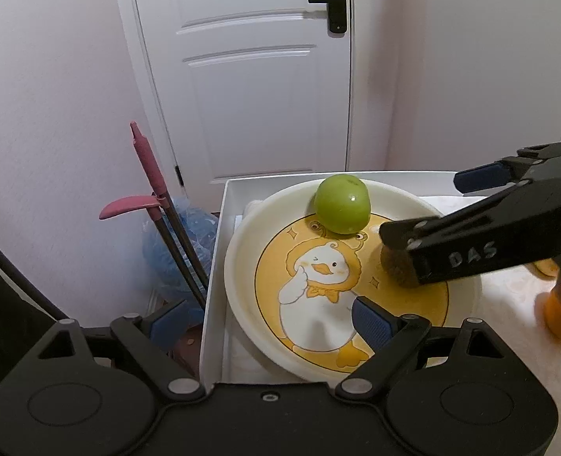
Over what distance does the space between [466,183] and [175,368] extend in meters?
0.226

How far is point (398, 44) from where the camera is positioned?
0.893m

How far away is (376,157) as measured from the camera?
4.155 ft

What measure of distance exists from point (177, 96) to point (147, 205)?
799 mm

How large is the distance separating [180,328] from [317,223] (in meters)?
0.179

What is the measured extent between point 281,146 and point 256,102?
22.3 cm

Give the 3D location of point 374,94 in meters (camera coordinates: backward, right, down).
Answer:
(-1.045, 0.378, -0.534)

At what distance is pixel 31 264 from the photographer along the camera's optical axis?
440 millimetres

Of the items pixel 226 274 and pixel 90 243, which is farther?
pixel 90 243

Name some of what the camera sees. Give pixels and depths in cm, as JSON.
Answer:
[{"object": "white tray wall", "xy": [216, 269], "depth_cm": 20.4}, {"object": "white door", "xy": [259, 73], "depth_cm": 97.9}, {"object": "green apple", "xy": [342, 203], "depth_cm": 23.6}, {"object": "kiwi", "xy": [395, 265], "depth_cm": 21.9}, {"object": "blue bag", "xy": [159, 255], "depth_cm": 80.6}]

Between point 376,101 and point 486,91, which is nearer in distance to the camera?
point 486,91

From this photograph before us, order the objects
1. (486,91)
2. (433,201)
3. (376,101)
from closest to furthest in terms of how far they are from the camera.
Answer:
(433,201) < (486,91) < (376,101)

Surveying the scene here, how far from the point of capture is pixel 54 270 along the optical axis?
1.694ft

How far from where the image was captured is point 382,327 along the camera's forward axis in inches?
4.27

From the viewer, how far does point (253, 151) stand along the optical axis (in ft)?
3.981

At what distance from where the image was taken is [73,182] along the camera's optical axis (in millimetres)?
608

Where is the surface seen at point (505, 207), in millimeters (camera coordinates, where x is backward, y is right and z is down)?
(-98, 96, -9)

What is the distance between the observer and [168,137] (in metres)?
1.130
